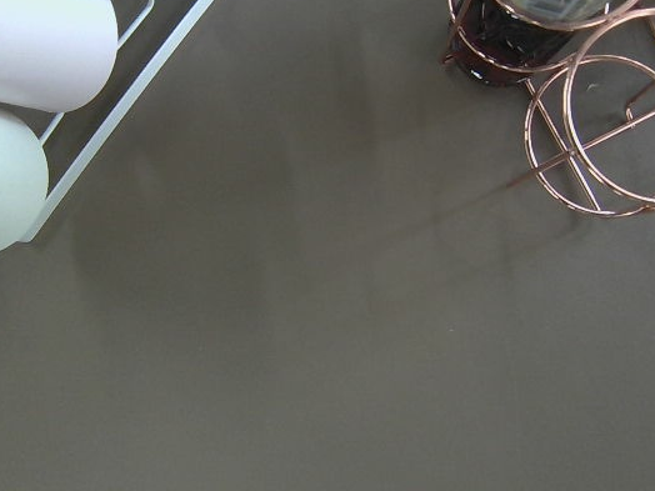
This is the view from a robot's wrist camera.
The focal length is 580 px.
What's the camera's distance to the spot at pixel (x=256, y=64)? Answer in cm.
37.3 cm

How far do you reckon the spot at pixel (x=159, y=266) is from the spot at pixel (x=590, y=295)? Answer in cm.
27.2 cm

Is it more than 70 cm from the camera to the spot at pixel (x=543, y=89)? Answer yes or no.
No

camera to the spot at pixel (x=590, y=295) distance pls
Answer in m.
0.360 m

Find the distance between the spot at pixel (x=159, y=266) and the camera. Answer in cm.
37.2 cm

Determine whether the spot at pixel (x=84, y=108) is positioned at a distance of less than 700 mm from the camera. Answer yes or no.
Yes

